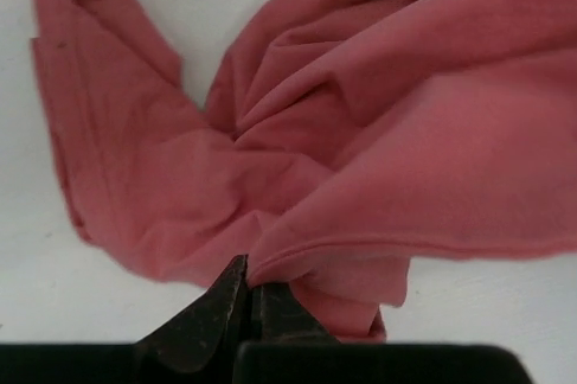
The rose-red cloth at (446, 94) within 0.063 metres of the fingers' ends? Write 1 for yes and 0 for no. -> 0
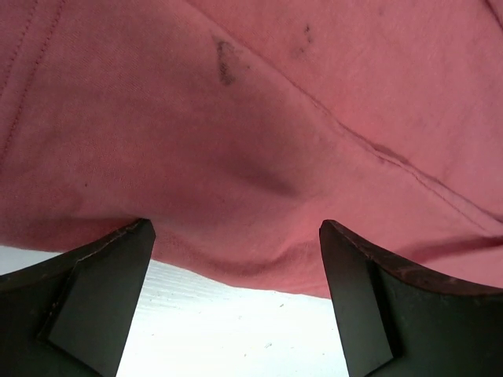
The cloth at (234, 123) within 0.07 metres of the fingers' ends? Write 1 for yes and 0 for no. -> 1
